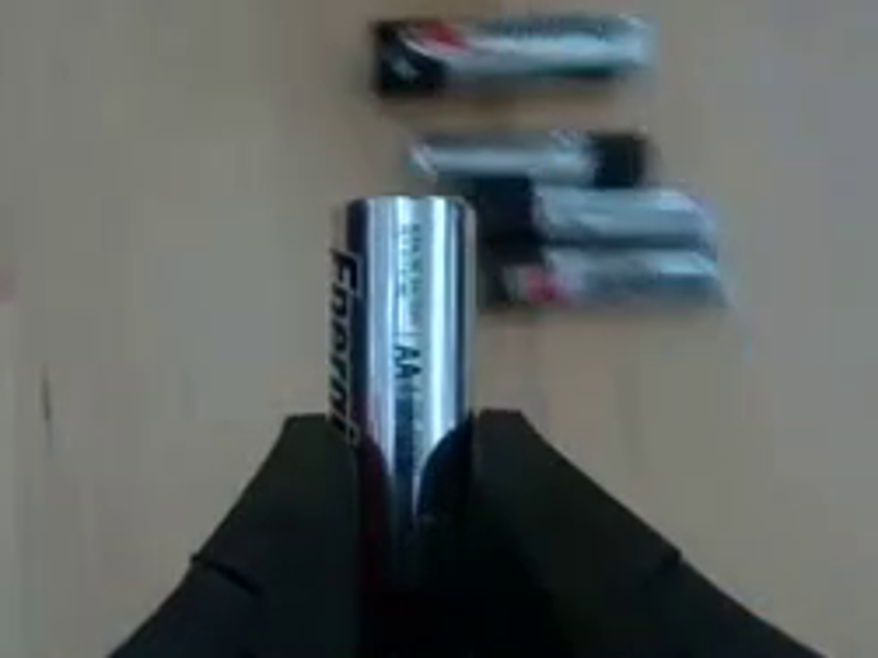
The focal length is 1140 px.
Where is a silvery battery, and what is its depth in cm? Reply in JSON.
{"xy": [575, 159], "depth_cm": 19.9}
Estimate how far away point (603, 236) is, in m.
0.195
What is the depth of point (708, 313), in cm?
19.9
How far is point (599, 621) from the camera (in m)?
0.066
